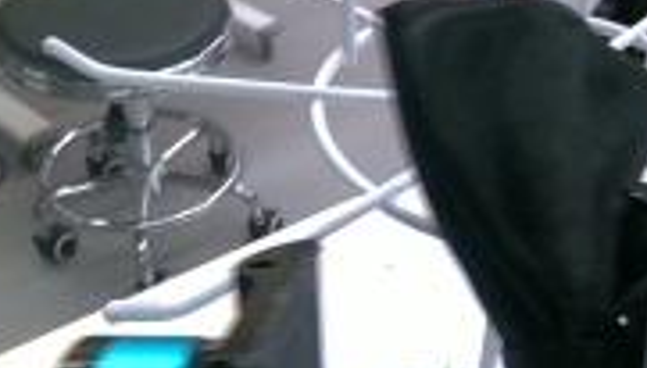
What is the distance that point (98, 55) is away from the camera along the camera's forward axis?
1.041m

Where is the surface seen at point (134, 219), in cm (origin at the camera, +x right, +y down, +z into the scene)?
(-32.9, 6.7, 141.8)

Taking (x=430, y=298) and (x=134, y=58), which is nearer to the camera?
(x=430, y=298)

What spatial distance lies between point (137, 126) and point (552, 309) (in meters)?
1.241

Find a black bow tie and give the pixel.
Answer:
(552,248)

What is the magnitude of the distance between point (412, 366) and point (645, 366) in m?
0.280

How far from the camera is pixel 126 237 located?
4.646 feet

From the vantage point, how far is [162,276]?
134.4 centimetres

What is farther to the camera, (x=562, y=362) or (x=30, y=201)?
(x=30, y=201)

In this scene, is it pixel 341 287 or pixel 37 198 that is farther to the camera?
pixel 37 198

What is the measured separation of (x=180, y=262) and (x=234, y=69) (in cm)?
63.5

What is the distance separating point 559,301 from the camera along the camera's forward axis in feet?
0.302

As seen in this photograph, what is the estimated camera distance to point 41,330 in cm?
127.0

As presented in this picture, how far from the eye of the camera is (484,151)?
9.6 cm

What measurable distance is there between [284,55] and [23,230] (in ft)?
2.475

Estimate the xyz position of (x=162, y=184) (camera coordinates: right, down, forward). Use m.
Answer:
(-0.294, 0.004, 1.502)

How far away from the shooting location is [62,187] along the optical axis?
1478mm

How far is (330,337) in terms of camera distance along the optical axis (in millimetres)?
386
